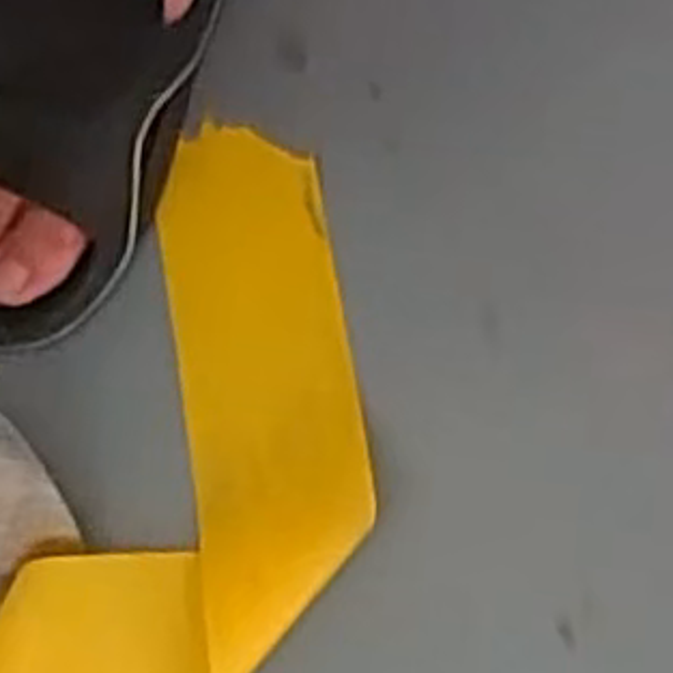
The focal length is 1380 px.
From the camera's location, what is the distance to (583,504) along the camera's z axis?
62.3 centimetres

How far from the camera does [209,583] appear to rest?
576 millimetres

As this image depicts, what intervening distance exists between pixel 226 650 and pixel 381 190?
22.3cm

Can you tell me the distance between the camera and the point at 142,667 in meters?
0.572

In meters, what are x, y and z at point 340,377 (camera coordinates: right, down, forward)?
(0.002, 0.018, 0.615)

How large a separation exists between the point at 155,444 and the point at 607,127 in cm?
26.0

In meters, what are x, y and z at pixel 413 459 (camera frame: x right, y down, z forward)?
(0.035, 0.055, 0.627)

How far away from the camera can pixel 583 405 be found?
633mm

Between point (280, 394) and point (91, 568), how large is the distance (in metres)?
0.108

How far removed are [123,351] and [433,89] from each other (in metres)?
0.195

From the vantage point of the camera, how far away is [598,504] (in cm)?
62.2

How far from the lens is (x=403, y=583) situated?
0.610m

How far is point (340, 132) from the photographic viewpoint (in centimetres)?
65.6

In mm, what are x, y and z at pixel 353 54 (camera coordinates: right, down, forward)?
(8, -137, 665)

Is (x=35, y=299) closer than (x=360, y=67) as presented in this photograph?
Yes

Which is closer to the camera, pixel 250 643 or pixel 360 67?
pixel 250 643

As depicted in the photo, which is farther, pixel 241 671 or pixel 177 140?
pixel 177 140

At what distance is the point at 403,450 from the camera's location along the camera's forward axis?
627 mm

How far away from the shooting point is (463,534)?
618 millimetres

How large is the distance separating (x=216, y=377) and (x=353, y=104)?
15.1 cm

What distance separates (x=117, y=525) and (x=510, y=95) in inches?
10.80
